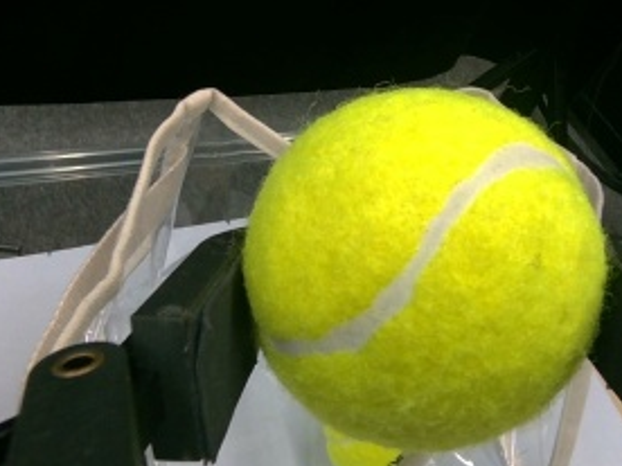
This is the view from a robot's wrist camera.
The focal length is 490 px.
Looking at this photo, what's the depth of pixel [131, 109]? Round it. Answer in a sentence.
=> Measured from the camera, pixel [131, 109] is 1.4 metres away.
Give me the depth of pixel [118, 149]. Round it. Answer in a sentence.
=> The camera is separated from pixel [118, 149] by 1.3 metres.
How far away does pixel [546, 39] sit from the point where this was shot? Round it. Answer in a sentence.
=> From the lens, pixel [546, 39] is about 1.2 metres away.
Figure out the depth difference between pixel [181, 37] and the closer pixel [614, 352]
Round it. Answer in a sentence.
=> With pixel [614, 352] set to zero depth, pixel [181, 37] sits at 1.1 metres.
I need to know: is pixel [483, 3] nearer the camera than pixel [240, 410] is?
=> No.
